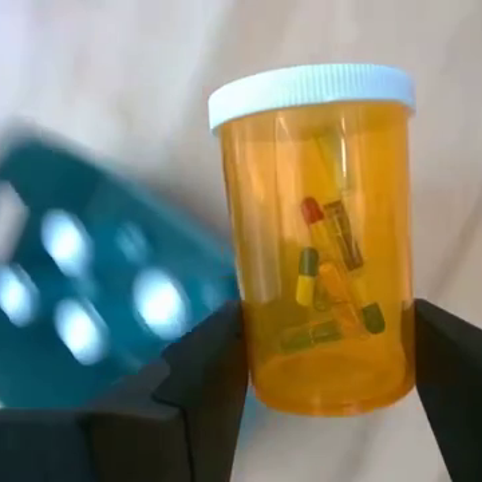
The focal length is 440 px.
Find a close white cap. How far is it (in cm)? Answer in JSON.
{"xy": [328, 82], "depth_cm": 7.6}
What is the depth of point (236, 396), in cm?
8.7
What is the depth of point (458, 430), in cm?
7.9
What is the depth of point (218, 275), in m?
0.21
